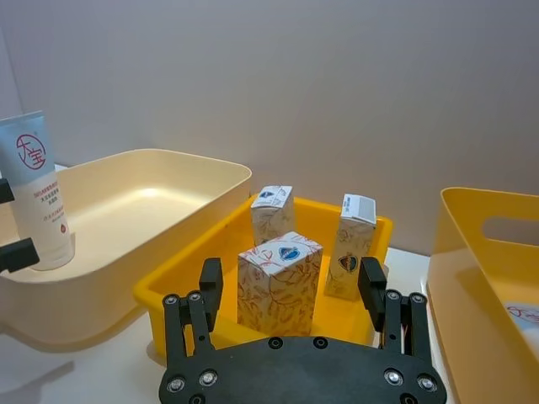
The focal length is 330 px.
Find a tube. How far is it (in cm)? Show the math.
Pixel: (27, 157)
Endpoints: (16, 117), (52, 269)
Size in pixels = √((52 − 16)² + (269 − 117)²) = 156 px
Physical size ≈ 17.5 cm
Depth = focal length × physical size ÷ size in pixels = 330 × 17.5 ÷ 156 = 37.0 cm
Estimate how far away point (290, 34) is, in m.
0.427
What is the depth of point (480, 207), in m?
0.371
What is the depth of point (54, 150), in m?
0.752
